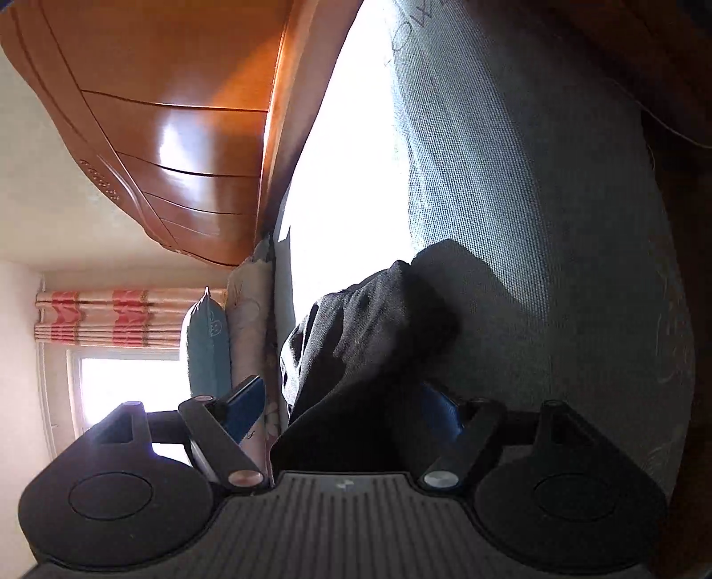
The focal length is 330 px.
Estimate the distance from the camera to point (385, 214). In metres, please. No need to be exact. 0.2
Identify whichever of point (112, 268) and point (239, 254) lies farther from the camera. point (112, 268)
For this image, determine the depth of point (164, 264). In metres, please. No need to be exact. 2.4
Estimate how far from the lens point (316, 258) is. In metres, please. No need to be exact. 0.4
